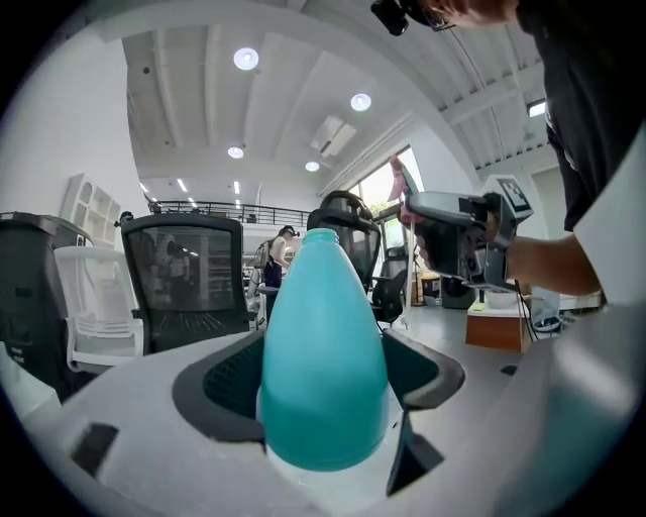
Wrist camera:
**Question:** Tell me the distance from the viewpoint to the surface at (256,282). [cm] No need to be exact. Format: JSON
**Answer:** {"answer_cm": 195}

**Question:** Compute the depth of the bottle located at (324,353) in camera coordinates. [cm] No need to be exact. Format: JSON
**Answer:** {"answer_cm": 7}

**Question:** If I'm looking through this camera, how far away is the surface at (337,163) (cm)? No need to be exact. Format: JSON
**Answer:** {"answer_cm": 572}

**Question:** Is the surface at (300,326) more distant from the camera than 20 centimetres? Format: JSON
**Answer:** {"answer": false}

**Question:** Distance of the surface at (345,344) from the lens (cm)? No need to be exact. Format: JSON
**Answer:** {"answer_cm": 7}

